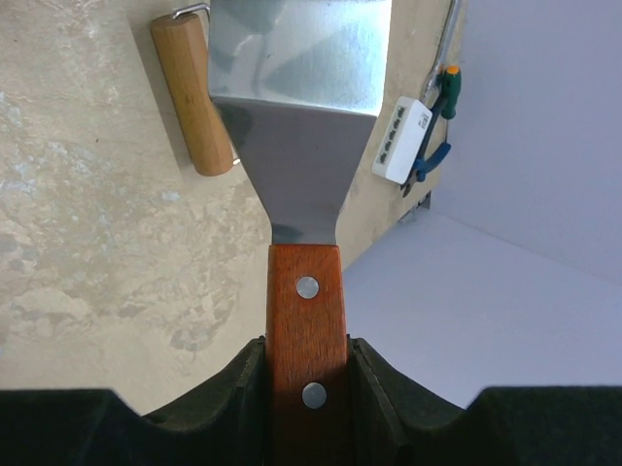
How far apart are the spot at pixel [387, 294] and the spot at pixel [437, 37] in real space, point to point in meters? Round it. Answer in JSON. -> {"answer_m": 0.36}
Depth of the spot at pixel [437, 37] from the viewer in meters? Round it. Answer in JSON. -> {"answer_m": 0.54}
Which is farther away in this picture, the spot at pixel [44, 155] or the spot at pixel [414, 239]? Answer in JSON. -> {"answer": "spot at pixel [414, 239]"}
